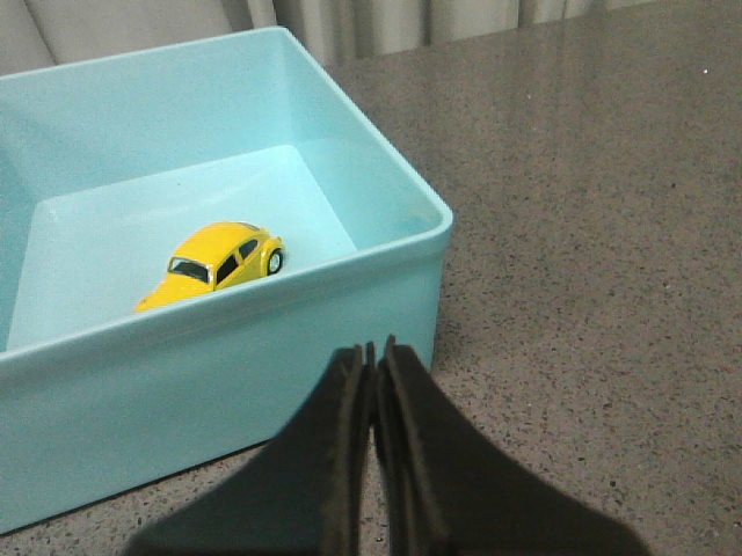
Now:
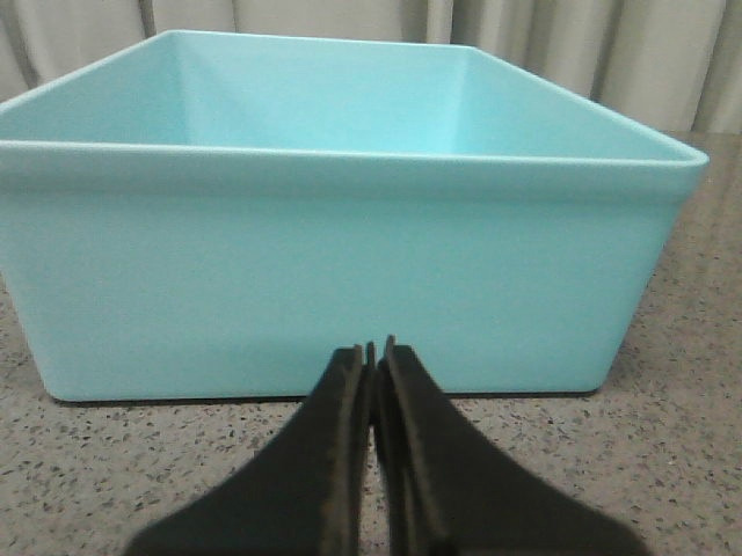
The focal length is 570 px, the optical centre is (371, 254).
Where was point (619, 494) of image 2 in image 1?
hidden
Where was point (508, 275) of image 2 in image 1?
[323, 344]
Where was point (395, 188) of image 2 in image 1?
[204, 324]
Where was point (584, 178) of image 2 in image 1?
[358, 273]
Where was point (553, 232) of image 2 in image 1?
[347, 309]
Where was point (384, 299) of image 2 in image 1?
[227, 389]
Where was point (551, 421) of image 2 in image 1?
hidden
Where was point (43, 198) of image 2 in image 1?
out of view
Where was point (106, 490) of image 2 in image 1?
out of view
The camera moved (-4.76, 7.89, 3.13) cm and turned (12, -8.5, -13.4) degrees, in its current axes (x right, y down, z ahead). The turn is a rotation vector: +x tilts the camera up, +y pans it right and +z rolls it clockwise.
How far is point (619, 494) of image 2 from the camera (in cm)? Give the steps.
In image 1: hidden, so can't triangulate
Depth by eye ≈ 19.7 cm
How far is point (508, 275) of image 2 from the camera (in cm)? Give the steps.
In image 1: (323, 344)
Lens distortion: small
Corrected for the turn = (323, 344) rotated by (-12, 8.5, 13.4) degrees = (372, 466)
Disparity in y = 466 - 275 = 191 px
Pixels from centre = 466 - 254 = 212 px
Depth = (focal length × move down - pixels from centre × move ahead) / disparity = (570 × 7.89 - 212 × 3.13) / 191 = (4497.3 - 663.56) / 191 = 3833.74 / 191 = 20.1 cm
